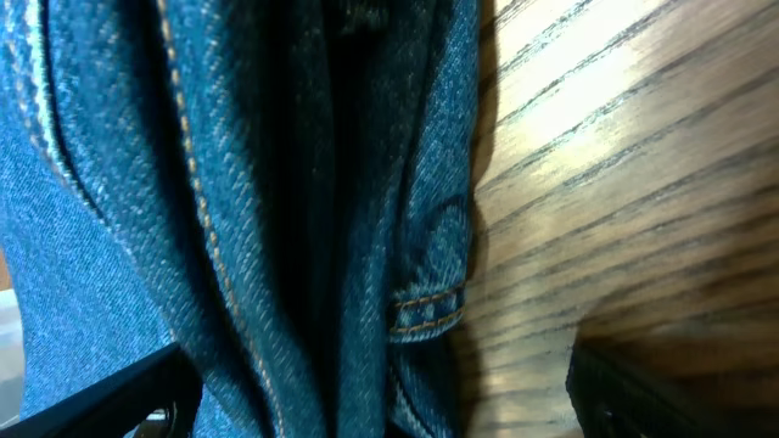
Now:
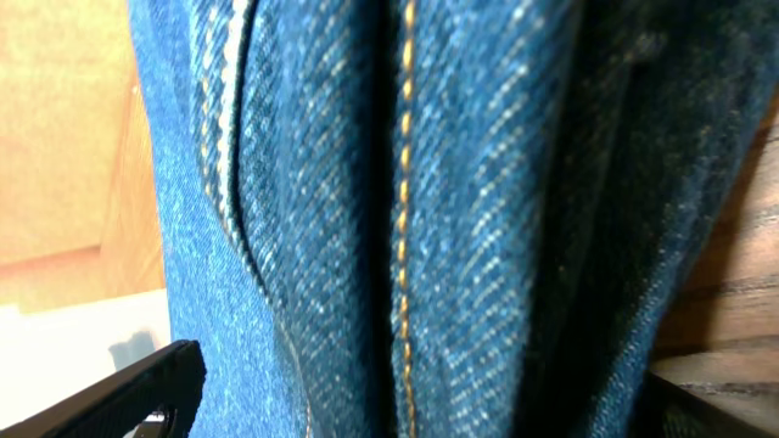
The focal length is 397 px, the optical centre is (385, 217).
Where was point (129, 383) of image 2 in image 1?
on the gripper
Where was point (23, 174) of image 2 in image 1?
out of view
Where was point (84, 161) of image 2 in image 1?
out of view
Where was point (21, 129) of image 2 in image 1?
out of view
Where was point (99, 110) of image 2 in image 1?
out of view
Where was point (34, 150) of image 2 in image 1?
out of view
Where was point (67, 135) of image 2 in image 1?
out of view
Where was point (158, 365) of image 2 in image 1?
on the gripper
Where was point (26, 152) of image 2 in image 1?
out of view
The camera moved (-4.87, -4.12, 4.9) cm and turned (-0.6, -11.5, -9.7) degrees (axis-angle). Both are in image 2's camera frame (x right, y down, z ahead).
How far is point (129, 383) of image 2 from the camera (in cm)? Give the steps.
Same point in image 1: it moves with the camera, so can't triangulate
Estimated depth ≈ 6.9 cm
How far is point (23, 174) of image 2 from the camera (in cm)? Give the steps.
Same point in image 1: out of view, so can't triangulate
Estimated depth ≈ 52.1 cm
